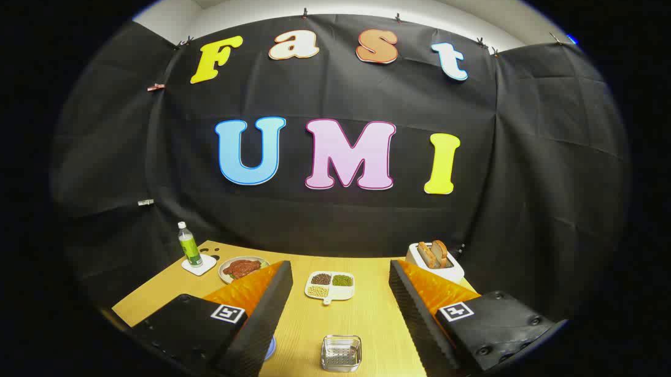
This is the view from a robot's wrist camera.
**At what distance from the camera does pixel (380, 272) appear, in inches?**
26.9in

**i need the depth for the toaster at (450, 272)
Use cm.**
40.9cm

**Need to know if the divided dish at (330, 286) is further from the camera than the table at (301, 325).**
yes

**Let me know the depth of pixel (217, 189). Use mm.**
831mm

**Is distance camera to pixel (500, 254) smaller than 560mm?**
no

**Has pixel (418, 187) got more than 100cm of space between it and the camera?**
no

